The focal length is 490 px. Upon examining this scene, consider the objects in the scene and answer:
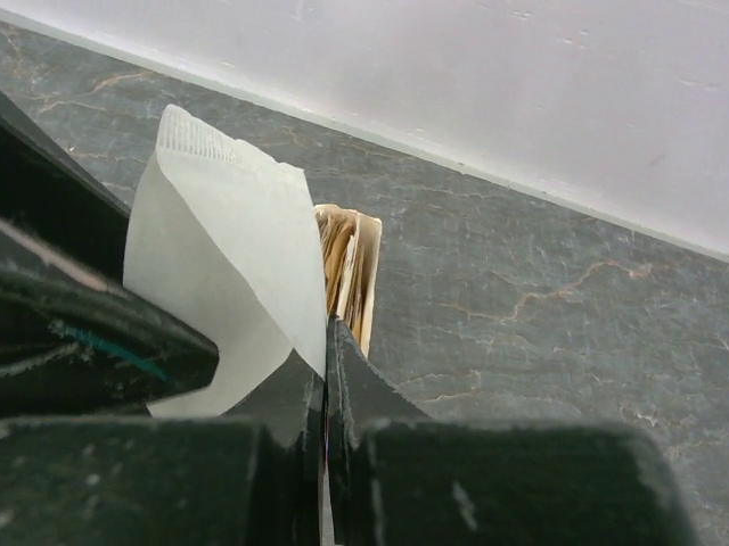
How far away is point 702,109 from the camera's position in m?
0.489

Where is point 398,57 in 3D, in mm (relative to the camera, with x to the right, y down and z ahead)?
(35, -233, 534)

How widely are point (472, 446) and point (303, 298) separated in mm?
98

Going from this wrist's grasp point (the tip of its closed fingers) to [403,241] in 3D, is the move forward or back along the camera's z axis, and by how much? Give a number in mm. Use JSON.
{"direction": "forward", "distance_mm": 394}

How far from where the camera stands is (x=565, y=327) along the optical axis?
52.6cm

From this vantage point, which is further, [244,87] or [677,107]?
[244,87]

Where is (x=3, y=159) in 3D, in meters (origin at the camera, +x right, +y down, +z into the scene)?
(-0.071, -0.022, 0.092)

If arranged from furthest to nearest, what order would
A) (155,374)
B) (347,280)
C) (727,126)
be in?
(727,126) > (347,280) > (155,374)

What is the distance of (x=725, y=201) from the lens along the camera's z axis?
565mm

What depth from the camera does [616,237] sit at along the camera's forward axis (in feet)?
1.950

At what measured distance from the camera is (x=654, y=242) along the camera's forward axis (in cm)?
60.0

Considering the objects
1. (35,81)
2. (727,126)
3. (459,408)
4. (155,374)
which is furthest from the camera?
(35,81)

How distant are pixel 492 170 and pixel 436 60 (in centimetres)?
15.3

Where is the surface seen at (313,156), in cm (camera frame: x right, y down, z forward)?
(-6.1, -13.8, 58.0)

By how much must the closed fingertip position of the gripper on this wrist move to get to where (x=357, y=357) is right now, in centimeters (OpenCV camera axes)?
(1.0, 0.2, -3.9)

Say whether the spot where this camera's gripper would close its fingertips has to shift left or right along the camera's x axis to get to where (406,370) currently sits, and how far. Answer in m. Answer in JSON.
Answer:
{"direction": "right", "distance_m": 0.050}

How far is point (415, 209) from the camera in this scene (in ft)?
1.859

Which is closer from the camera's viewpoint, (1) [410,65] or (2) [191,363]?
(2) [191,363]

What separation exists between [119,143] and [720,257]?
2.346ft

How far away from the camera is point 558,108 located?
53.1cm

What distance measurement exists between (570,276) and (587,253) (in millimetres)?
43

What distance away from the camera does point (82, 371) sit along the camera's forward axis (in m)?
0.085

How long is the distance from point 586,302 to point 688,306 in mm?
121

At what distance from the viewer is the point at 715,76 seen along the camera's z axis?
46.2cm

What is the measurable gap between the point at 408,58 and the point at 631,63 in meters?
0.213

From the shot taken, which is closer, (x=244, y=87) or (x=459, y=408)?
(x=459, y=408)

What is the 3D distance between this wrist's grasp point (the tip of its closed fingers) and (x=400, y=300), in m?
0.363
